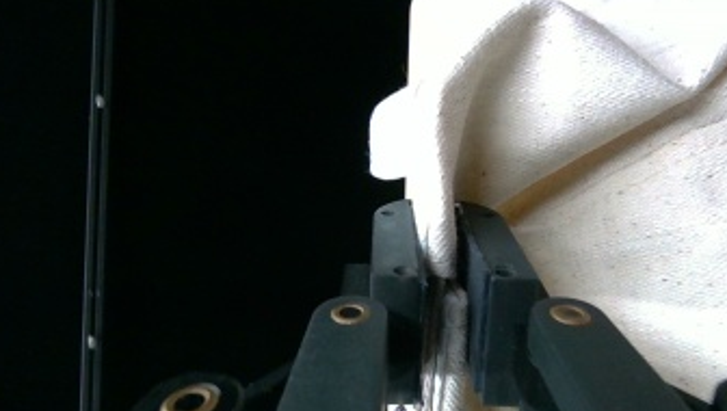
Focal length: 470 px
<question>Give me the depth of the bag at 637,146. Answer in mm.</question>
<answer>141 millimeters</answer>
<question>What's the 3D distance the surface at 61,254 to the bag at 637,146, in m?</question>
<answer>1.220 meters</answer>
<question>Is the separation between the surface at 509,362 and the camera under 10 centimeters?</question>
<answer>Yes</answer>
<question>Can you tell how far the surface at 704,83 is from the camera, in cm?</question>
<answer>12.7 centimeters</answer>
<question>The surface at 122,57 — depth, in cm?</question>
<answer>112.7 centimeters</answer>
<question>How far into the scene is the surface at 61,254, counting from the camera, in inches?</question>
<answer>42.9 inches</answer>
